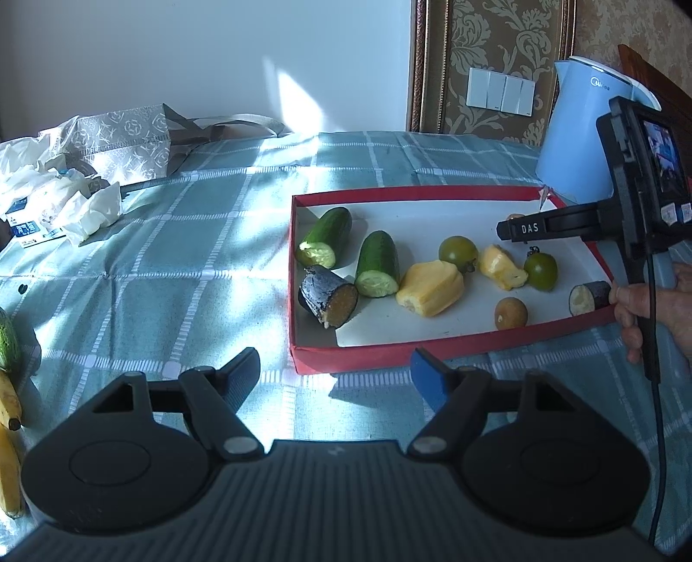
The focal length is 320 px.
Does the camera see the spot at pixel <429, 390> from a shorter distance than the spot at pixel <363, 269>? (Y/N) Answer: Y
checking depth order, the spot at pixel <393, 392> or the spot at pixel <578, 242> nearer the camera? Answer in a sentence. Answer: Comparing how far the spot at pixel <393, 392> and the spot at pixel <578, 242> are from the camera, the nearer is the spot at pixel <393, 392>.
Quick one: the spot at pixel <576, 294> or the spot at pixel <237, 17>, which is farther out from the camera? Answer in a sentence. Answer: Of the pair the spot at pixel <237, 17> and the spot at pixel <576, 294>, the one farther out is the spot at pixel <237, 17>.
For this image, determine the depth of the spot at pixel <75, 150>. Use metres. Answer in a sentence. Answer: From the lens, the spot at pixel <75, 150> is about 0.376m away.
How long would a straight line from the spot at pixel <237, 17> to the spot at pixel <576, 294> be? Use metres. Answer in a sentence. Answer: From the spot at pixel <237, 17> to the spot at pixel <576, 294> it is 0.773m.
